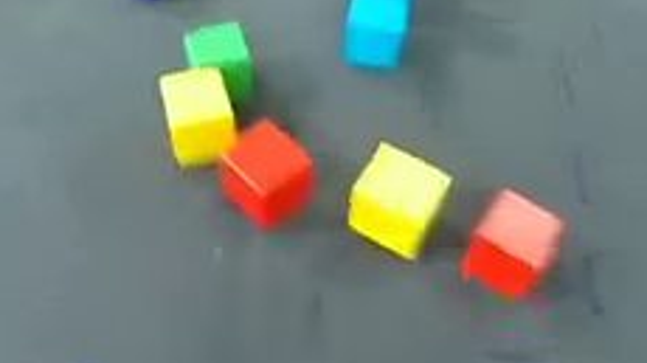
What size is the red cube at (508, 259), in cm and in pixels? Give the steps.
True size ≈ 4.0 cm
Opposite edges: (494, 288), (534, 207)
Size in the image = sqrt((534 - 494)^2 + (288 - 207)^2) = 90 px
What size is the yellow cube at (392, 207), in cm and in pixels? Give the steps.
True size ≈ 4.1 cm
Opposite edges: (376, 240), (418, 157)
Size in the image = sqrt((418 - 376)^2 + (240 - 157)^2) = 93 px
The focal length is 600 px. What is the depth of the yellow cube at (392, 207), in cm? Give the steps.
Depth = focal length * true size / size in the image = 600 * 4.1 / 93 = 26.5 cm
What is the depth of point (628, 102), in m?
0.340
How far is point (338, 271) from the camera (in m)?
0.261
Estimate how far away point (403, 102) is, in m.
0.323
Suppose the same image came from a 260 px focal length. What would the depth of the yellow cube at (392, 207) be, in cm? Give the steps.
Depth = focal length * true size / size in the image = 260 * 4.1 / 93 = 11.5 cm
